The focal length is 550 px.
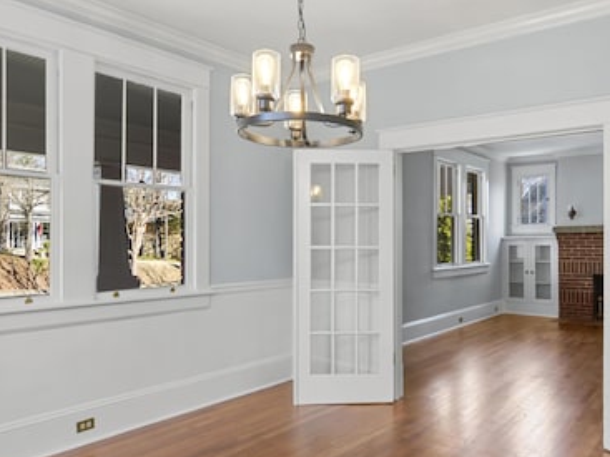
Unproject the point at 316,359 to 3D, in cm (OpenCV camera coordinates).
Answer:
(10, 111, 459)

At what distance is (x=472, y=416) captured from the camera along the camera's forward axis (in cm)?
405

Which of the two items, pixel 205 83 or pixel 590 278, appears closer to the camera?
pixel 205 83

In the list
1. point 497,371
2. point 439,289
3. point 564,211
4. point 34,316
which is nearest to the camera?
point 34,316

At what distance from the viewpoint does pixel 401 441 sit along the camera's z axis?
358 centimetres

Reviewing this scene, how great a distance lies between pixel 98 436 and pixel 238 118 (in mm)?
2543

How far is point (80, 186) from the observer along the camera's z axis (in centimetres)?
374

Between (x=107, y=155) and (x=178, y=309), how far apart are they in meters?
1.28

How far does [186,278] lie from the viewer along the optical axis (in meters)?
4.49

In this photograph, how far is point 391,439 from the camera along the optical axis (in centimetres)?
361

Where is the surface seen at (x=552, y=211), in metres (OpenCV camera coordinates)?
(4.34, -0.29, 9.41)

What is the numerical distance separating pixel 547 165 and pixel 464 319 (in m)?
3.34

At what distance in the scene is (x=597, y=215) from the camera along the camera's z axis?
887 cm

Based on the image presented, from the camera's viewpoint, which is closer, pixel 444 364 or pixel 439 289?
pixel 444 364

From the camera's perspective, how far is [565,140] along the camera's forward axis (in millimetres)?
8023

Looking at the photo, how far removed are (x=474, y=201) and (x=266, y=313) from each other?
16.8 ft

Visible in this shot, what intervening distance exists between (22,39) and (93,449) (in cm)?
262

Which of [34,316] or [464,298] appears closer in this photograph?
[34,316]

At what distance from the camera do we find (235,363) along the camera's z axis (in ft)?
15.5

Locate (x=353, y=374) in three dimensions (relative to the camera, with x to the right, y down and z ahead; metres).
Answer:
(0.41, 1.22, 4.51)

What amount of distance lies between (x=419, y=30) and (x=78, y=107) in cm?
251

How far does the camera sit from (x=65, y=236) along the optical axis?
144 inches

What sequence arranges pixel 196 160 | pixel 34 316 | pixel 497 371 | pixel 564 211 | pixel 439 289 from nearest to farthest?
pixel 34 316
pixel 196 160
pixel 497 371
pixel 439 289
pixel 564 211
